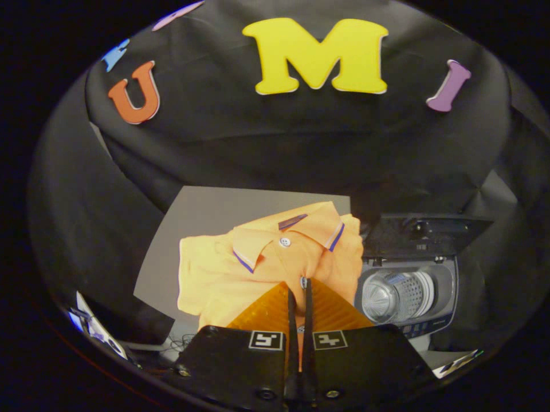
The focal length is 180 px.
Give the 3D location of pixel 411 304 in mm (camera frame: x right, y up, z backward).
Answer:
(437, -386, -398)

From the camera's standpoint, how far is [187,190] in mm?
370

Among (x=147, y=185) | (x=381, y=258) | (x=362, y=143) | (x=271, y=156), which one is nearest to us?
(x=381, y=258)

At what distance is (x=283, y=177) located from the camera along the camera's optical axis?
755mm

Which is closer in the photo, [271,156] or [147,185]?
[271,156]

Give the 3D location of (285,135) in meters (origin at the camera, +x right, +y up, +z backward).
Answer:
(0.026, 0.262, -0.558)

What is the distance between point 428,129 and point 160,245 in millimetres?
844

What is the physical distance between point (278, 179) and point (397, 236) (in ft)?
1.797

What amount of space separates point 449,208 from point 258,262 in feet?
3.224

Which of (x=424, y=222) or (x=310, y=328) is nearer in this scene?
(x=310, y=328)

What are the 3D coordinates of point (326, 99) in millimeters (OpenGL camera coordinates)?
(128, 336, -410)

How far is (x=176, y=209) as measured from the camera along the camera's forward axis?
0.339 meters

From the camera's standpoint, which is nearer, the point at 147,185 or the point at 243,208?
the point at 243,208

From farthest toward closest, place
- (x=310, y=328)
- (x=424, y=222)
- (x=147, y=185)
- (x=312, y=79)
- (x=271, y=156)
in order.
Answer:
(x=147, y=185) > (x=271, y=156) > (x=312, y=79) > (x=424, y=222) > (x=310, y=328)

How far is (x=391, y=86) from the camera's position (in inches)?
12.51

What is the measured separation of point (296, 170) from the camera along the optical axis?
71.1 centimetres

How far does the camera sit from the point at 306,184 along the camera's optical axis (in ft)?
2.566

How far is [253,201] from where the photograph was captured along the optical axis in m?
0.321

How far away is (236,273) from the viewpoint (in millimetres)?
143

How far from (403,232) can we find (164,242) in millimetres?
472

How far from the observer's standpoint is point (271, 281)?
13.3 centimetres

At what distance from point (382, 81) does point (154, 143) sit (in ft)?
2.807

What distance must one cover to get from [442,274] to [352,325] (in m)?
0.627
